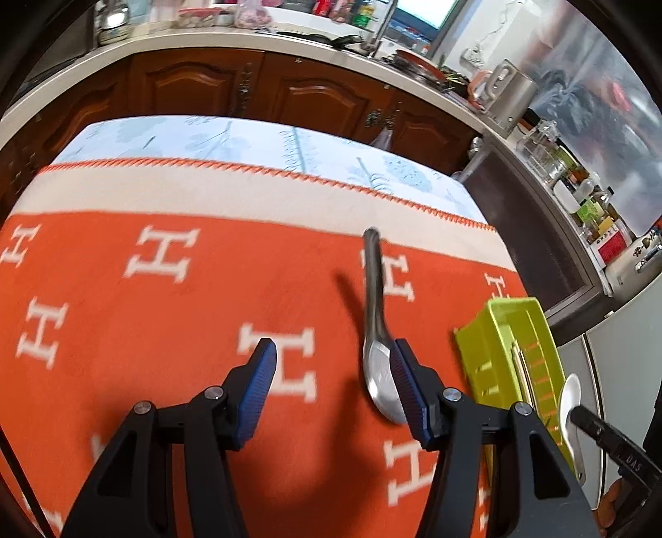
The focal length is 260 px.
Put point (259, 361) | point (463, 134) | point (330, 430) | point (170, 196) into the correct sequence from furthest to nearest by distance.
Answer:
point (463, 134)
point (170, 196)
point (330, 430)
point (259, 361)

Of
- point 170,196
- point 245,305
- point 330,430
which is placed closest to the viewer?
point 330,430

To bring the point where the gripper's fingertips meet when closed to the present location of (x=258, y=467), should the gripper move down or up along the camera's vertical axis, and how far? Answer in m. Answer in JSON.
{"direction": "down", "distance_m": 0.065}

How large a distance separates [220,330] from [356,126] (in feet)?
2.282

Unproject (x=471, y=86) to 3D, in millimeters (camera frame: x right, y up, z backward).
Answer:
(594, 811, -710)

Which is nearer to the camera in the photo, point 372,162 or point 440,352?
point 440,352

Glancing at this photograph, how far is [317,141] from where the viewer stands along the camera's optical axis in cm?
30.7

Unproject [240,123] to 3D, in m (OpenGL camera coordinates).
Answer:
(-0.118, 0.207, -0.278)

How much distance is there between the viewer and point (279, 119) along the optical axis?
0.576 metres

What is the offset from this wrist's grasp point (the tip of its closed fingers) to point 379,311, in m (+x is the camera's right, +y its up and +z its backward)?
(0.033, 0.014, -0.034)

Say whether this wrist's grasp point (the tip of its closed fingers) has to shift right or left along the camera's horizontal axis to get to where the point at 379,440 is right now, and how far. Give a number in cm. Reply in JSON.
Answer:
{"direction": "right", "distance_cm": 3.1}

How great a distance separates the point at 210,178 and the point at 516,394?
0.303 metres

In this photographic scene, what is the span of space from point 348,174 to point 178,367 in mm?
262

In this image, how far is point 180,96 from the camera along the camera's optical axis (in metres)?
0.435

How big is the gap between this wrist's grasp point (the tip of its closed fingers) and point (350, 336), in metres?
0.039

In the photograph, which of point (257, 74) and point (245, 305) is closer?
point (245, 305)

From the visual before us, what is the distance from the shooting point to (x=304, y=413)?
130 mm

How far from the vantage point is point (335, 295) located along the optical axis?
0.180 meters

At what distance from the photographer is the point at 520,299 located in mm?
193

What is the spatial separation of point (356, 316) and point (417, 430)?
109 millimetres

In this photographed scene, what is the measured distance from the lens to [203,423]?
0.060m

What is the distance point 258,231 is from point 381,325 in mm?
113

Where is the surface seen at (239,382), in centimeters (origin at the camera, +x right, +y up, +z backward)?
(-3.2, -3.7, -8.2)

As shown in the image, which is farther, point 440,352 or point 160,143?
point 160,143

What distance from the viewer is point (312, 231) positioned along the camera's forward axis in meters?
0.206

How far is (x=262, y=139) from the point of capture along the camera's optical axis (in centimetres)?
26.8

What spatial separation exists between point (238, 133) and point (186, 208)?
0.150m
